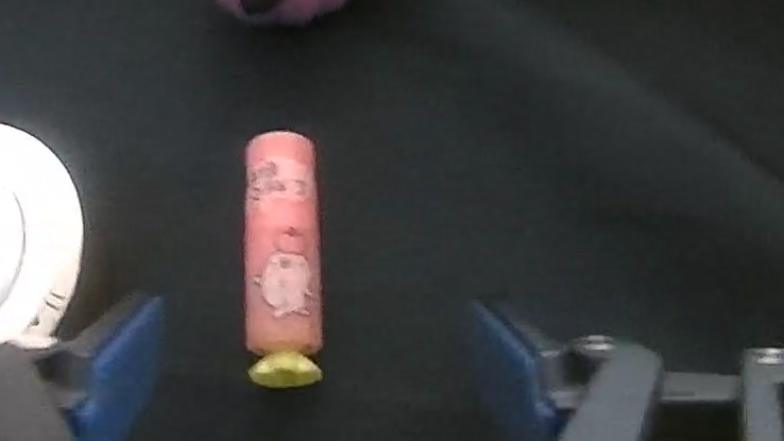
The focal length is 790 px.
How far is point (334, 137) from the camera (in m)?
0.205
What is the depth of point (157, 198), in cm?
20.1
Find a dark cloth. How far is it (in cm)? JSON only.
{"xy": [760, 16], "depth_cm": 21.1}
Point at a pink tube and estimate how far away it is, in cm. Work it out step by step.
Pixel: (282, 207)
Endpoints: (244, 260), (319, 259)
Size in the image = √((319 - 244)² + (260 - 259)²) = 75 px
Physical size ≈ 1.7 cm
Distance from the camera = focal length × physical size / size in the image = 790 × 1.7 / 75 = 17.9 cm
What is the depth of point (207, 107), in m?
0.215
